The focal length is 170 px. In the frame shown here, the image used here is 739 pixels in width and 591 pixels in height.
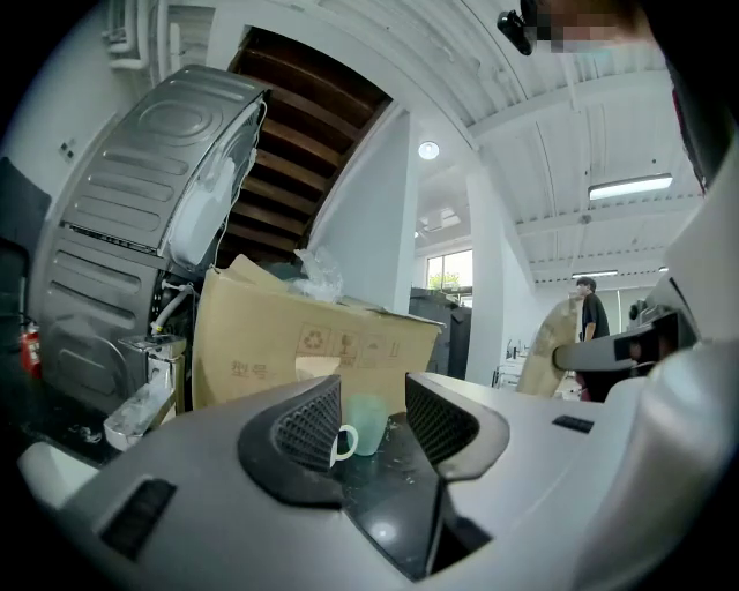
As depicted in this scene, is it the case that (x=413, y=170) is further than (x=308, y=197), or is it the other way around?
(x=308, y=197)

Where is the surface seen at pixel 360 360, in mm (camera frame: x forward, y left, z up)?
(329, 21, -133)

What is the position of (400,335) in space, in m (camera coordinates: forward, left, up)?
(0.378, -0.064, -0.094)

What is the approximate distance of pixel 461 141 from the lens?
3.679 ft

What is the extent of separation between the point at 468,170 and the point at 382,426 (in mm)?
2099

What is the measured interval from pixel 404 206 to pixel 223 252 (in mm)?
2034

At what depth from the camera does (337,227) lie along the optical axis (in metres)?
1.46

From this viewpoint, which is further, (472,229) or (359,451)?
(472,229)

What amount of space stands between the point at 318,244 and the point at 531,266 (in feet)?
16.11

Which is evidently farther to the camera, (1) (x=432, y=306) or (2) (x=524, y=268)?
(2) (x=524, y=268)

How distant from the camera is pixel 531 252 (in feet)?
9.84

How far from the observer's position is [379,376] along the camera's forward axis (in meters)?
0.36

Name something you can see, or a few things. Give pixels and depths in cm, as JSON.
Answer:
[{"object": "green cup", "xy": [366, 423], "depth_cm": 25.8}]

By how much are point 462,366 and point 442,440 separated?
1.47 meters

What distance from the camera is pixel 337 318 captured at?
0.976 ft

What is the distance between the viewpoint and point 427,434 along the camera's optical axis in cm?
8.4

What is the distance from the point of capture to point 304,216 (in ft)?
5.53

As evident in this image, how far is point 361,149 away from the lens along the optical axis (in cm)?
150.3
